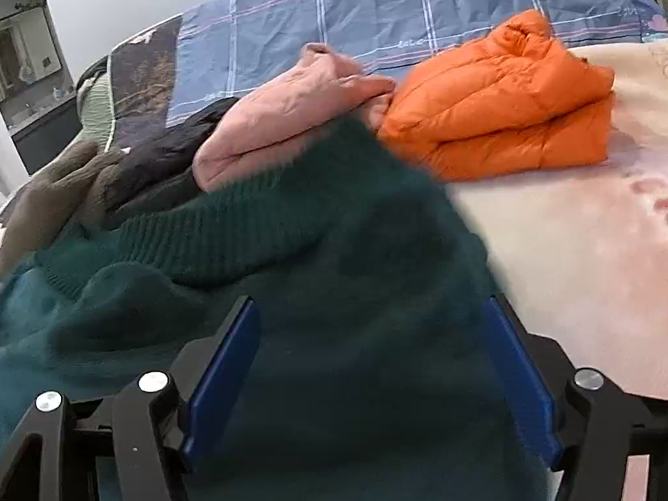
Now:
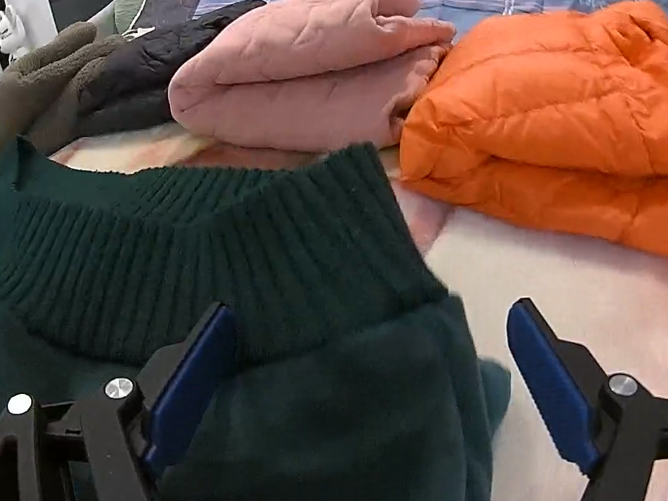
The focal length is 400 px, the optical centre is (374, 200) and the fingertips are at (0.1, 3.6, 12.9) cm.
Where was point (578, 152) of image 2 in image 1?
[491, 119]
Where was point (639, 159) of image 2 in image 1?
[532, 109]
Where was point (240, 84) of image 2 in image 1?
[249, 151]
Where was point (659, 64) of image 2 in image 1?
[532, 48]
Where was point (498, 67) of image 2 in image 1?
[428, 86]
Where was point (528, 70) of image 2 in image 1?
[447, 82]
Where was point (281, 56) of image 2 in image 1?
[278, 122]
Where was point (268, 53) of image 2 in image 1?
[268, 122]
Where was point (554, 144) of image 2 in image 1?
[474, 119]
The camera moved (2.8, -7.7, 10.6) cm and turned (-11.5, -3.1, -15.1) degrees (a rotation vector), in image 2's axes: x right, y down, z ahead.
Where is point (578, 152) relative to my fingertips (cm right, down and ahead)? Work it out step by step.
In image 1: (491, 119)
Lens distortion: large, but it mostly cancels out here
Corrected for the turn = (491, 119) rotated by (11.5, 3.1, 15.1) degrees = (552, 69)
Disparity in y = 69 - 152 = -83 px
Pixels from centre = 69 - 200 = -131 px
Depth = (focal length * move down - pixels from centre * move ahead) / disparity = (400 * (-7.7) - (-131) * 10.6) / (-83) = (-3080 - (-1388.6)) / (-83) = -1691.4 / (-83) = 20.4 cm
Right of the camera ~ 11.6 cm
Down from the camera ~ -2.7 cm
From the fingertips = (right, down, depth) - fingertips = (11.6, -2.7, 20.4) - (0.1, 3.6, 12.9) = (11.5, -6.3, 7.5) cm
Between the fingers? no
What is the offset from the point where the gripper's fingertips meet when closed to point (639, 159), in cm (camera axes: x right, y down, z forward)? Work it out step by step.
In image 1: (532, 109)
Lens distortion: large, but it mostly cancels out here
Corrected for the turn = (532, 109) rotated by (11.5, 3.1, 15.1) degrees = (599, 69)
Disparity in y = 69 - 159 = -90 px
Pixels from centre = 69 - 200 = -131 px
Depth = (focal length * move down - pixels from centre * move ahead) / disparity = (400 * (-7.7) - (-131) * 10.6) / (-90) = (-3080 - (-1388.6)) / (-90) = -1691.4 / (-90) = 18.8 cm
Right of the camera ~ 14.9 cm
Down from the camera ~ -2.3 cm
From the fingertips = (right, down, depth) - fingertips = (14.9, -2.3, 18.8) - (0.1, 3.6, 12.9) = (14.8, -5.9, 5.9) cm
Between the fingers? no
